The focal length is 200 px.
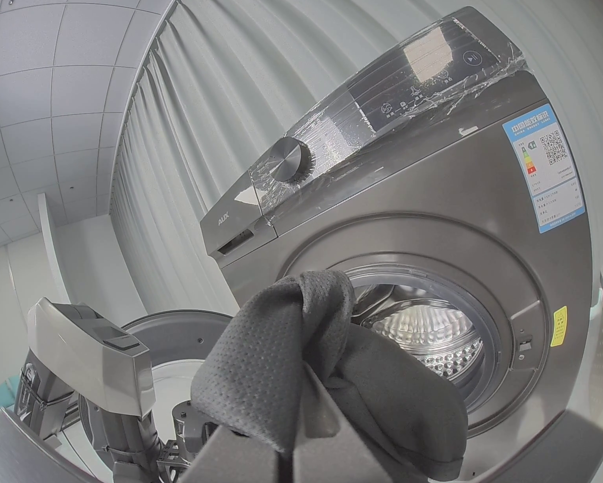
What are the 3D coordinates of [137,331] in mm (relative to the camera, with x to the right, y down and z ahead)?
(-268, 147, 255)

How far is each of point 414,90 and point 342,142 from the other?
0.093 meters

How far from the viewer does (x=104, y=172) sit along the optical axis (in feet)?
7.279

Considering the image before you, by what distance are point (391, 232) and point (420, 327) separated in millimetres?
440

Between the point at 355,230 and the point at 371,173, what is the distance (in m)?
0.073

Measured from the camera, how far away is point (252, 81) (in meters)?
0.831

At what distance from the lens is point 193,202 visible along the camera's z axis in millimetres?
1268

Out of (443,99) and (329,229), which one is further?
(329,229)

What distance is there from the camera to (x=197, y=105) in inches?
41.20

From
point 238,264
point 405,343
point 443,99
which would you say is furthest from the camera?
point 405,343

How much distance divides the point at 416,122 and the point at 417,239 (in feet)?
0.406

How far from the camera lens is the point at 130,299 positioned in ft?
9.320

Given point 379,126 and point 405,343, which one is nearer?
point 379,126

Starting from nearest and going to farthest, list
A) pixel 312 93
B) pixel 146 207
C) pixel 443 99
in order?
pixel 443 99 → pixel 312 93 → pixel 146 207

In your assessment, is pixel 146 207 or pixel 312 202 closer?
pixel 312 202

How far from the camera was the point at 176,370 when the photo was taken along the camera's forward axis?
0.881ft

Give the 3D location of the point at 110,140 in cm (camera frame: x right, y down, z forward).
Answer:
(-244.3, -137.7, 183.2)

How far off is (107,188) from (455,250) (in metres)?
4.305

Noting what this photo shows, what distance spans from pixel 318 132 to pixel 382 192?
10.5 cm

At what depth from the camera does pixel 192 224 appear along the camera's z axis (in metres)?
1.346

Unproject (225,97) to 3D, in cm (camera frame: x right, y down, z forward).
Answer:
(-39.5, -78.9, 93.4)

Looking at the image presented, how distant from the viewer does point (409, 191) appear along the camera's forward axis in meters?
0.202

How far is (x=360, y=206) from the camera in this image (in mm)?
235
